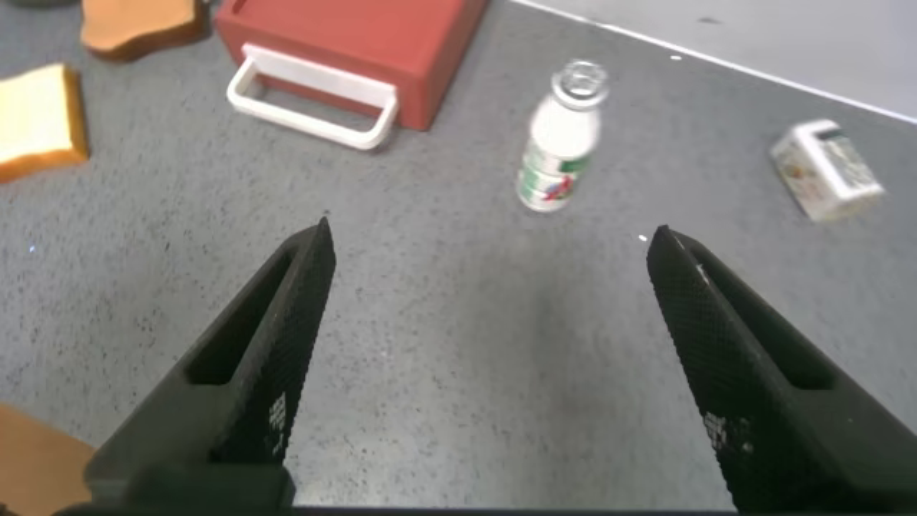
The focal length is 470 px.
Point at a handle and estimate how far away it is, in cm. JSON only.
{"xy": [272, 63], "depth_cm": 41.9}
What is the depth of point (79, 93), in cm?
46.2
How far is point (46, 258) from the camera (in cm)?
39.9
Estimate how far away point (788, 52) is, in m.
0.453
